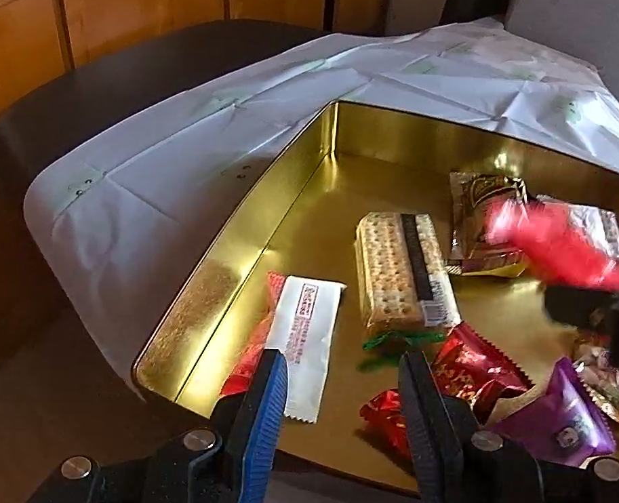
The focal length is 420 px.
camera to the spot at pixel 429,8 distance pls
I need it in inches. around 48.4 inches
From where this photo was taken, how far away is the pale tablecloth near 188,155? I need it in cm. around 35.3 centimeters
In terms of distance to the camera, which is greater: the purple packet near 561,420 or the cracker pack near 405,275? the cracker pack
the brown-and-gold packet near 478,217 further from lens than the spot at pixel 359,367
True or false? true
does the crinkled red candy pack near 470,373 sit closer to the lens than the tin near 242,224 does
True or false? true
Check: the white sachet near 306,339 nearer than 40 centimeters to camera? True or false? true
